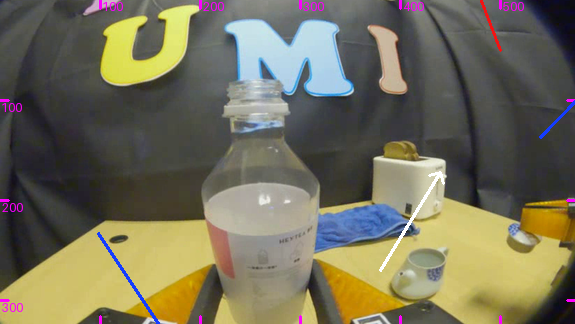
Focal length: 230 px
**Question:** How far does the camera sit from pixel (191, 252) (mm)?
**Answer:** 420 mm

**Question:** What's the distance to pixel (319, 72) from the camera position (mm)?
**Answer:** 640 mm

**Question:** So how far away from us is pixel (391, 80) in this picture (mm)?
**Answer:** 720 mm

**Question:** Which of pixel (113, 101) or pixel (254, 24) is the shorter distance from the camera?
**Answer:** pixel (113, 101)

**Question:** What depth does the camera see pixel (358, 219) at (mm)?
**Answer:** 523 mm

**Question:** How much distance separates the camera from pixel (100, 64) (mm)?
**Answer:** 455 mm

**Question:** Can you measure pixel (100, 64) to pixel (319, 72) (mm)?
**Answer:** 713 mm

